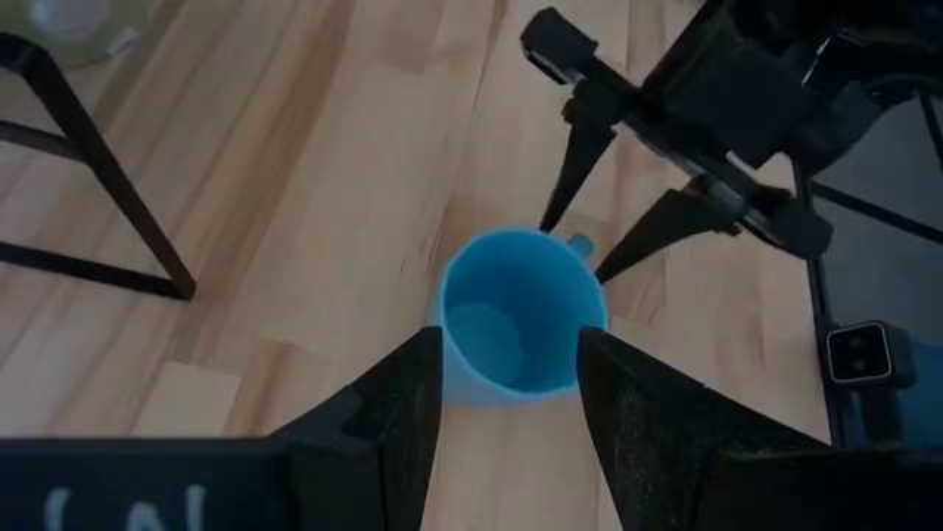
**Question:** How far is the dark metal frame bar at (27, 61) displaced sideways from the gripper fingers? Answer in cm. Reply in plain English.
**Answer:** 13 cm to the left, approximately.

**Question:** Is the blue mug at (519, 295) located at the right of the gripper, in this picture?
**Answer:** yes

**Question:** How far must you still advance to be level with the dark metal frame bar at (27, 61)? Answer in cm. Reply in plain English.
**Answer:** Around 5 cm forward.

